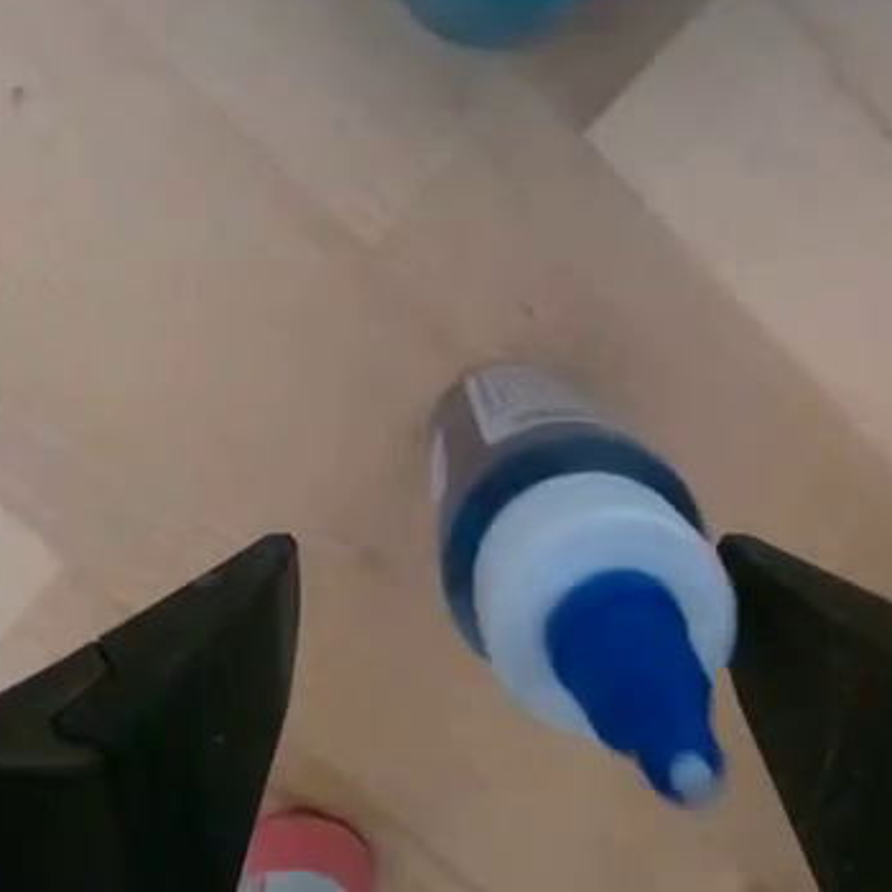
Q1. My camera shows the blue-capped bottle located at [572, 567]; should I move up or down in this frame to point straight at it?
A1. up

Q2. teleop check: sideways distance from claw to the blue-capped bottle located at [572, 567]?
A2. right by 0.002 m

